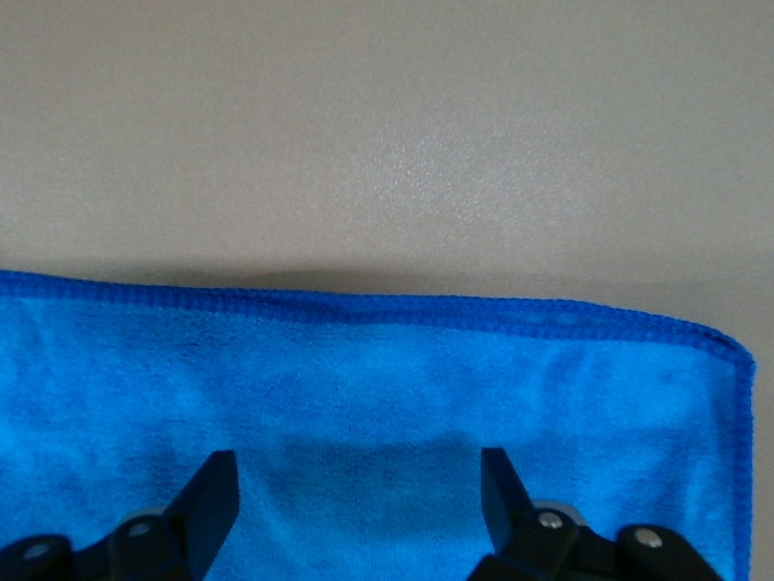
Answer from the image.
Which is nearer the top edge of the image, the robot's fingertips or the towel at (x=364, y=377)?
The towel at (x=364, y=377) is nearer the top of the image than the robot's fingertips.
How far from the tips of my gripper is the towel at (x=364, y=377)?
The distance from the fingertips to the towel at (x=364, y=377) is 3.2 centimeters.
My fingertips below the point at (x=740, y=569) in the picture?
No.
